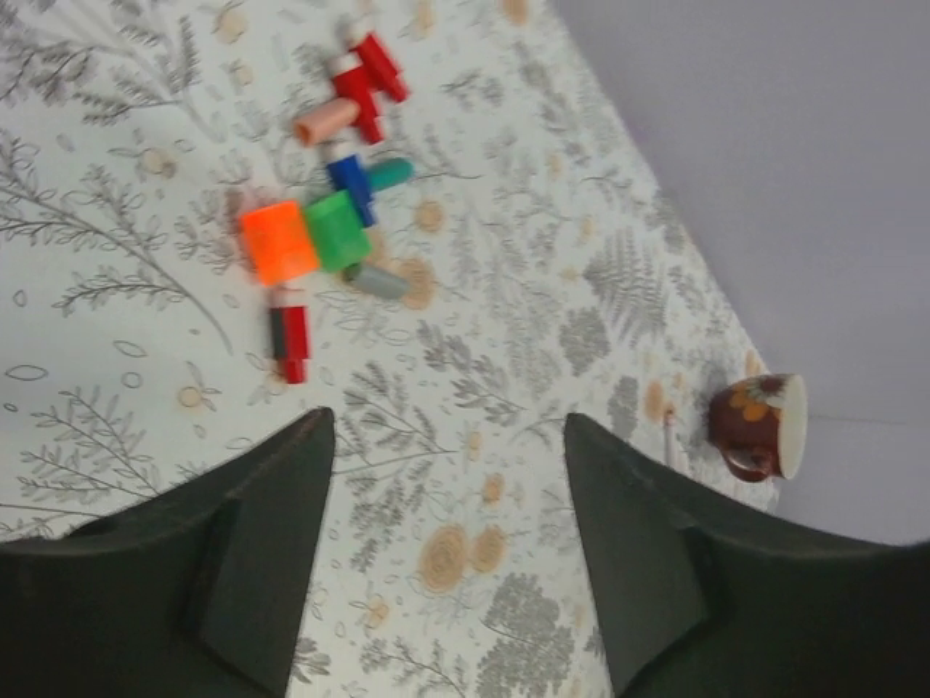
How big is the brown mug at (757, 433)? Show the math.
True span ≈ 11.6 cm
Edges: (757, 375), (757, 482)
Span in the image = 482 − 375 = 107 px
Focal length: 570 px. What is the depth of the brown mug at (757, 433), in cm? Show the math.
Depth = focal length × true span / span in the image = 570 × 11.6 / 107 = 61.8 cm
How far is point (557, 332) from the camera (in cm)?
40.9
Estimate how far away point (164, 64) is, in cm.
21.1
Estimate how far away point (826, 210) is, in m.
0.501
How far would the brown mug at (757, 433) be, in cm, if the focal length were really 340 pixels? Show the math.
Depth = focal length × true span / span in the image = 340 × 11.6 / 107 = 36.9 cm
